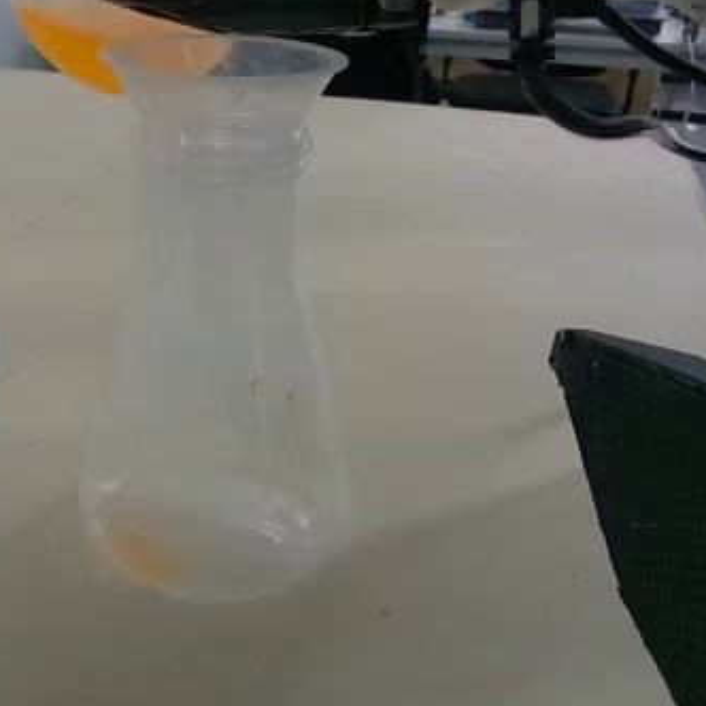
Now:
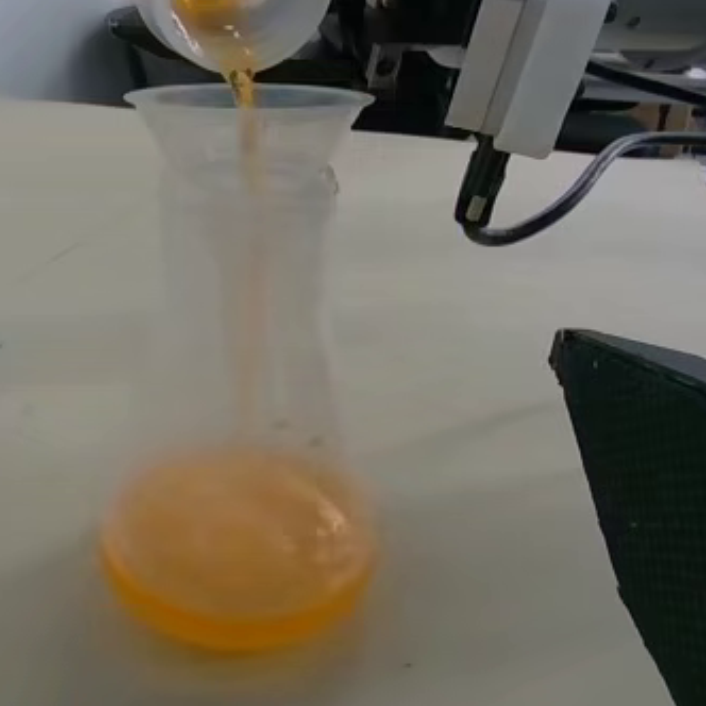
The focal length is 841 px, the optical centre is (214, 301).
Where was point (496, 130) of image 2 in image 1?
moved
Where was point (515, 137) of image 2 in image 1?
moved
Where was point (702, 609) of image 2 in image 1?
on the gripper
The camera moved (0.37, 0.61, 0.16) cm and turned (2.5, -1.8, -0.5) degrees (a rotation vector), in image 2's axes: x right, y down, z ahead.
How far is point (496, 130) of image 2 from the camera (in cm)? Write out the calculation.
Match in image 1: it moved, so can't triangulate
Depth by eye ≈ 20.1 cm
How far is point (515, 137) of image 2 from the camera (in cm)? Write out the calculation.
Match in image 1: it moved, so can't triangulate
Depth by eye ≈ 19.9 cm
